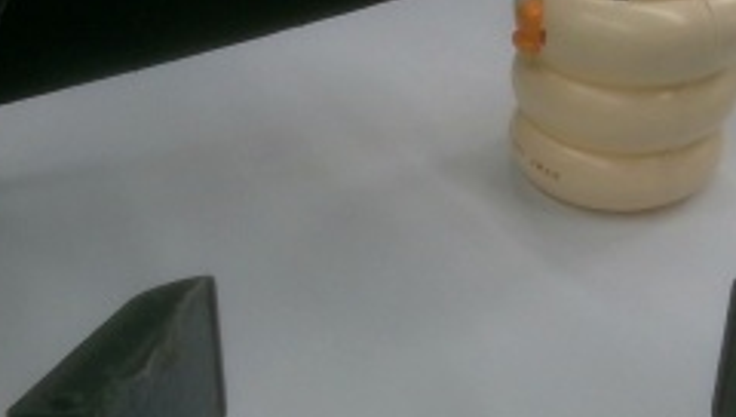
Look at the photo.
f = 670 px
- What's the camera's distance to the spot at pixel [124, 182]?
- 37.1 centimetres
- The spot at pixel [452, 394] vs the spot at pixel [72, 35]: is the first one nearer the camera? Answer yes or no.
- yes
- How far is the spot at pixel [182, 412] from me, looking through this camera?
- 8.6 centimetres
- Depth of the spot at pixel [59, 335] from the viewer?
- 28.5 centimetres
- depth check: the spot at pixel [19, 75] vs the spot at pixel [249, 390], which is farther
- the spot at pixel [19, 75]
